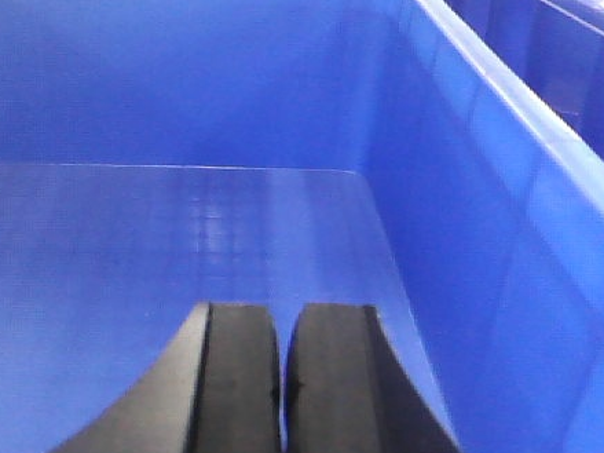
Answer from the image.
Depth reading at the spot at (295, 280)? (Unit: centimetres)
42.1 cm
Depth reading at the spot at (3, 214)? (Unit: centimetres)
45.5 cm
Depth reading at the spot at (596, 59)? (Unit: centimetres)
43.4 cm
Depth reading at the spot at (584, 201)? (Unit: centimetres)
22.0 cm
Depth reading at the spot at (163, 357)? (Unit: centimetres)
10.2 cm
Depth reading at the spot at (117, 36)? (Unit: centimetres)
46.7 cm
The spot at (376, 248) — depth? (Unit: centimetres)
45.3 cm
